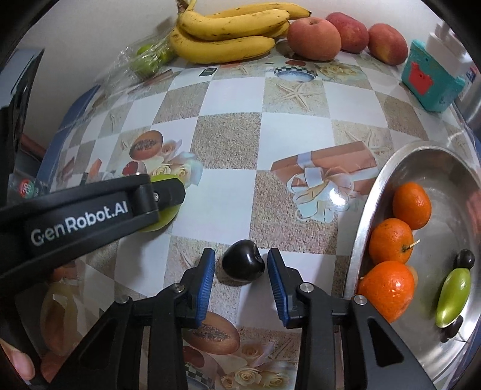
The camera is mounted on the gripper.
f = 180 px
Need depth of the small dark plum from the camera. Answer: Approximately 4.4 inches
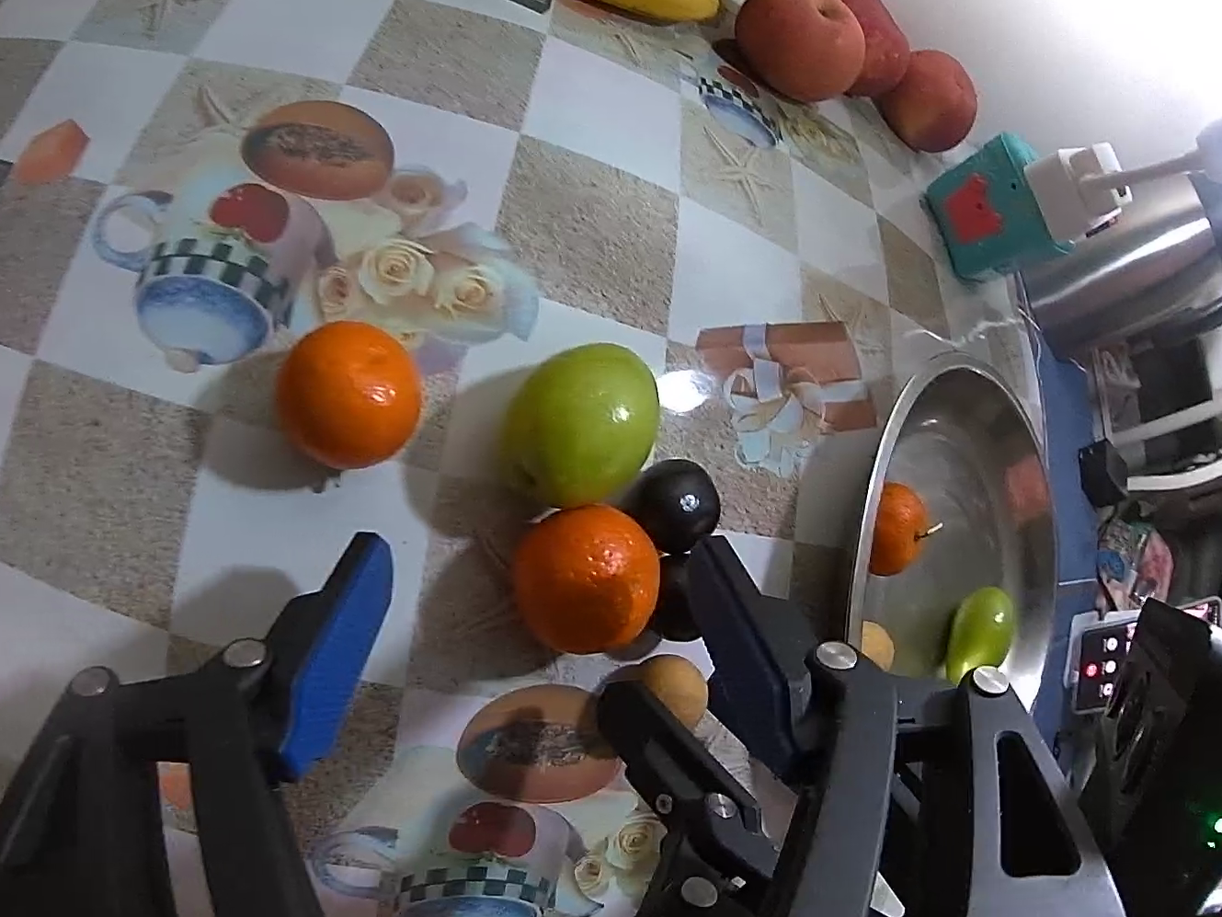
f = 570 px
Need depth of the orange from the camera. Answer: Approximately 5.1 inches
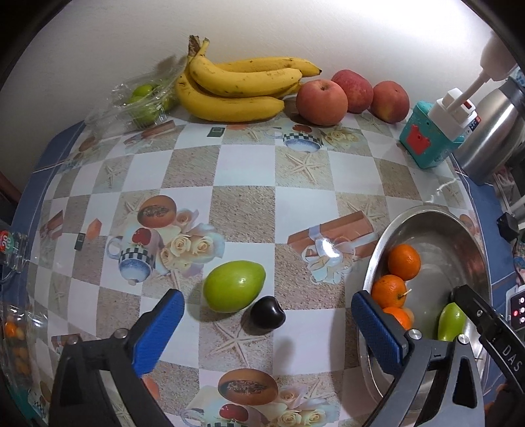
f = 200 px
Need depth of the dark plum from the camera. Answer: Approximately 5.9 inches
